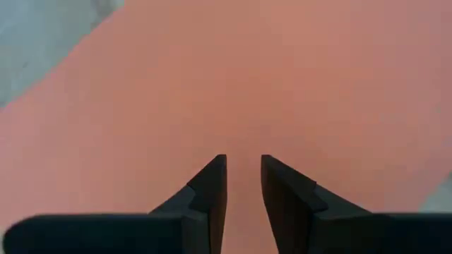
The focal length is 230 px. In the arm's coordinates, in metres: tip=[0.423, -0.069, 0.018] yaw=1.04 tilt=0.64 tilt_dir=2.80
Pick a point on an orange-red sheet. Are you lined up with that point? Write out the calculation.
Orange-red sheet: at (243, 141)
Going straight down, the gripper lands at: (250, 171)
Offset right in the image ≈ -0.003 m
Offset up in the image ≈ 0.018 m
Image right, in the arm's axes = (cos(yaw), sin(yaw)) = (cos(1.04), sin(1.04)) = (0.506, 0.862)
Image up, in the arm's axes = (-sin(yaw), cos(yaw)) = (-0.862, 0.506)
Move = offset right × image right + offset up × image up = -0.003 × (0.506, 0.862) + 0.018 × (-0.862, 0.506) = (-0.017, 0.007) m
Goal = tip + move = (0.423, -0.069) + (-0.017, 0.007) = (0.406, -0.062) m
Length of the move = √((-0.017)² + 0.007²) = 0.018 m
Lined up (within 0.02 m)? 0.018 < 0.02, so yes
